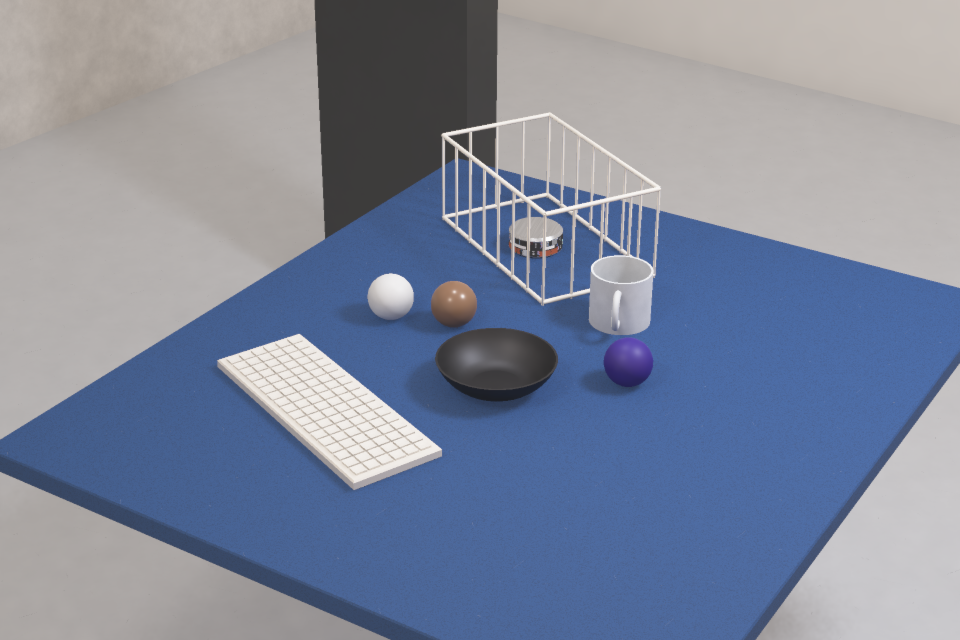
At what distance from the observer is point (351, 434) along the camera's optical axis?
2083 mm

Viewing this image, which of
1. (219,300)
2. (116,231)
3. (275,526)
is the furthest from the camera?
(116,231)

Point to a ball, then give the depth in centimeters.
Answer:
(453,304), 232.0 centimeters

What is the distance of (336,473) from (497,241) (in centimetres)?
60.4

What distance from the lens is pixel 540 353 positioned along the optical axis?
224.1 centimetres

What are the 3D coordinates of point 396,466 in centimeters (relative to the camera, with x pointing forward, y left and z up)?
(202.9, 10.3, -18.1)

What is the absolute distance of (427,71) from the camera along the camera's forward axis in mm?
3515

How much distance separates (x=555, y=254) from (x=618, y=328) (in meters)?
0.28

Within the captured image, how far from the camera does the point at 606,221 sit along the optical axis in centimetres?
259.0

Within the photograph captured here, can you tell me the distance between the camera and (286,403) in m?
2.15

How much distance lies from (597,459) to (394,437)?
0.846ft

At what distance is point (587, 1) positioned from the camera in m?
5.64

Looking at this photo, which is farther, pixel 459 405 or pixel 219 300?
pixel 219 300

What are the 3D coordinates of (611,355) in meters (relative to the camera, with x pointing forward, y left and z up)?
(2.192, -0.176, -0.047)

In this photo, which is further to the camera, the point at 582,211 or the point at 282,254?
the point at 282,254

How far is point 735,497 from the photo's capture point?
6.550 ft

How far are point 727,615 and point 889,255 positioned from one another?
258.3cm

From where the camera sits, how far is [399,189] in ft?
12.12
